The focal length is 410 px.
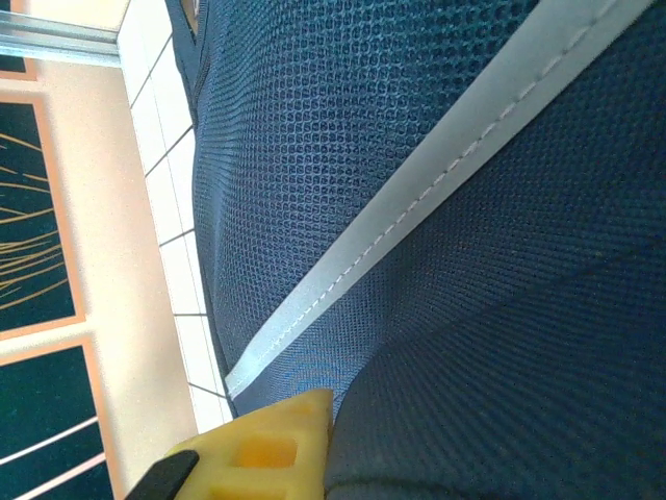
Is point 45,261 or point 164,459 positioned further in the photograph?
point 45,261

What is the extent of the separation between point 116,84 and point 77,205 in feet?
0.665

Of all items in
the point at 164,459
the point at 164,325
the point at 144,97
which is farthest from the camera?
the point at 164,325

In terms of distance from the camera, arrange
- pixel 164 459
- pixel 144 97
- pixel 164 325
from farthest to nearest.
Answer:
pixel 164 325 → pixel 144 97 → pixel 164 459

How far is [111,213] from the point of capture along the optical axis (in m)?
0.615

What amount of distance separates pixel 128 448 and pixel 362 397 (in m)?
0.648

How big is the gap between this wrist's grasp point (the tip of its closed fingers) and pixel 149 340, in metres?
0.605

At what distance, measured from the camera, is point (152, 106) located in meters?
0.510

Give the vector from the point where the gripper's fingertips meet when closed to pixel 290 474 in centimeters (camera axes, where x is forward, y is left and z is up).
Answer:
(-3.5, 0.8, 0.3)

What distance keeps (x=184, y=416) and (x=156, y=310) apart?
0.554ft

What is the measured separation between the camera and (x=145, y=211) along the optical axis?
63.6cm

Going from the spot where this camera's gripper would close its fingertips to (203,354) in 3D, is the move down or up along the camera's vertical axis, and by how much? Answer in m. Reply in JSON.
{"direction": "down", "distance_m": 0.092}

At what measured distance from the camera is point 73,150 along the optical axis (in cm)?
59.7

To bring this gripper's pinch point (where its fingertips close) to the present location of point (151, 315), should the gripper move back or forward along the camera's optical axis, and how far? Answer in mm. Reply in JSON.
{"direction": "forward", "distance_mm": 532}

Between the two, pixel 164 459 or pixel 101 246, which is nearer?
pixel 164 459

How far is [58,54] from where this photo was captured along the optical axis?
1.929ft

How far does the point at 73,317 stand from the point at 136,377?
125 mm

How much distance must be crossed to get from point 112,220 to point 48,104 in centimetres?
18.4

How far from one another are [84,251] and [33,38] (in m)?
0.302

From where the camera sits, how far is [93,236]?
23.54 inches

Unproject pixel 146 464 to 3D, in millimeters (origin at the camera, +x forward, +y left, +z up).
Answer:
(605, 277, -311)

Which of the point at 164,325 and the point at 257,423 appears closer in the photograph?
the point at 257,423

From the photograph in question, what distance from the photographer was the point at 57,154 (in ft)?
1.919

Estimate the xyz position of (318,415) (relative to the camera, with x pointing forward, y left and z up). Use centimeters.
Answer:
(7.5, 0.3, -2.9)

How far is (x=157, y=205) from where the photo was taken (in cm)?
55.8

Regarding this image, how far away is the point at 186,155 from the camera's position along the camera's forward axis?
1.471 ft

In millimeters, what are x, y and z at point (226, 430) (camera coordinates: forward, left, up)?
(69, 18, -30)
